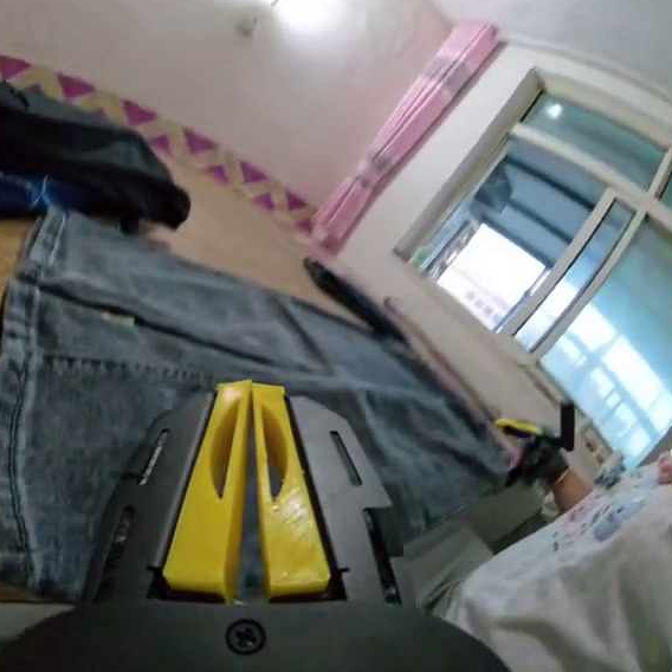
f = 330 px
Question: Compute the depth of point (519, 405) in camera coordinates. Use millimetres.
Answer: 1898 millimetres

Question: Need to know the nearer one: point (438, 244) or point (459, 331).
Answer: Point (459, 331)

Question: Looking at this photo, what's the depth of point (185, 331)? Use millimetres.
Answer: 408 millimetres

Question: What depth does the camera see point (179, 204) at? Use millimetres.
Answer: 593 millimetres

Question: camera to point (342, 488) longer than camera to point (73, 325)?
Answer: No

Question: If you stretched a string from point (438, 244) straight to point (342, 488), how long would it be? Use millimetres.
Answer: 2946 millimetres

